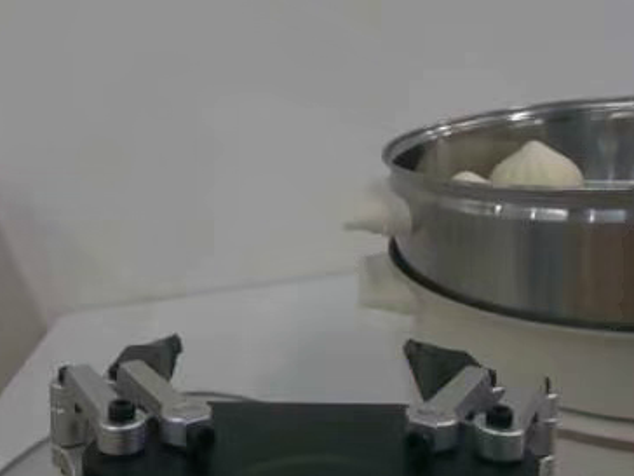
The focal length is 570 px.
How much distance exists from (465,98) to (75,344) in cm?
56.5

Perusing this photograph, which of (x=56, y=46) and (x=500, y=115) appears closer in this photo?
(x=500, y=115)

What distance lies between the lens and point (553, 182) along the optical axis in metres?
0.458

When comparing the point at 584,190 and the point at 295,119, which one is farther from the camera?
the point at 295,119

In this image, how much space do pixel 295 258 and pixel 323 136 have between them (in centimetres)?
16.6

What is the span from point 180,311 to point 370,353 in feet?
0.880

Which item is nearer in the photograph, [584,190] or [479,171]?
[584,190]

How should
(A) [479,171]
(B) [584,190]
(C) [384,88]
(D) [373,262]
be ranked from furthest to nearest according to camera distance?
1. (C) [384,88]
2. (A) [479,171]
3. (D) [373,262]
4. (B) [584,190]

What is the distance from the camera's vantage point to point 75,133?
69.2 centimetres

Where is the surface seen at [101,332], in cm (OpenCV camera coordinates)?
(-26.8, 11.7, 70.0)

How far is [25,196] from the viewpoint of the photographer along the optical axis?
71.2 cm

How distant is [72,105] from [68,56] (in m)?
0.059

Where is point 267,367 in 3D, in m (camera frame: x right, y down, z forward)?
(-0.052, 0.130, 0.589)

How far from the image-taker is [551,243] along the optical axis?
297mm

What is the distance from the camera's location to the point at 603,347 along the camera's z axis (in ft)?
0.998

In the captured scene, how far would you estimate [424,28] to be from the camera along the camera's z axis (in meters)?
0.685

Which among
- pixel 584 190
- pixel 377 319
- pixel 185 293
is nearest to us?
pixel 584 190

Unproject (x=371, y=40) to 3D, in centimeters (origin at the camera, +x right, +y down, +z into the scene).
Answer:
(6.5, -23.7, 68.5)

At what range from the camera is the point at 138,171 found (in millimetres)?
714

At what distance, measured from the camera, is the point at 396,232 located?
37.2 cm

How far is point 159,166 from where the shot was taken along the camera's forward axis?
71.3 cm

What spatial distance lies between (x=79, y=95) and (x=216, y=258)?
271 millimetres

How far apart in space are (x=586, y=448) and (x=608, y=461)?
1.2 centimetres
